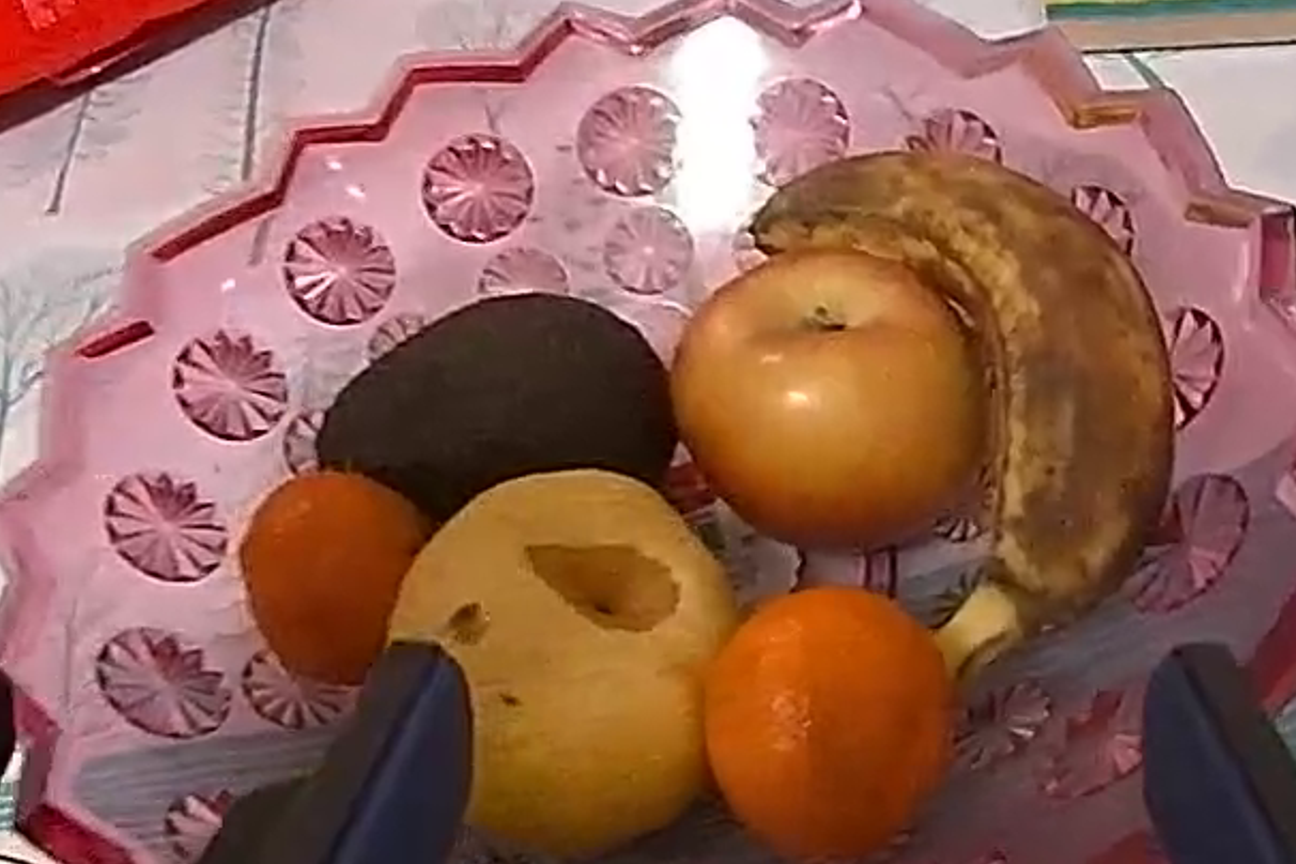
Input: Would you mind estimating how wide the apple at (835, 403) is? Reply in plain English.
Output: Maybe 0.063m.
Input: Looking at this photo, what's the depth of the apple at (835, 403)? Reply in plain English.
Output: About 0.252m.
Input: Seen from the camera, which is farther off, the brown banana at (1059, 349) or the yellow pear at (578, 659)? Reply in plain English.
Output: The brown banana sits farther back.
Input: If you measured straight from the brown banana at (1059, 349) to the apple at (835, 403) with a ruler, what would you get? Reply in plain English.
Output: That's roughly 0.044m.
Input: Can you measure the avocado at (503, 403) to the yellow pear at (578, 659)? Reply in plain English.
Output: That's roughly 0.075m.
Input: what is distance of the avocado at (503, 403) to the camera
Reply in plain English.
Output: Somewhere near 0.268m.
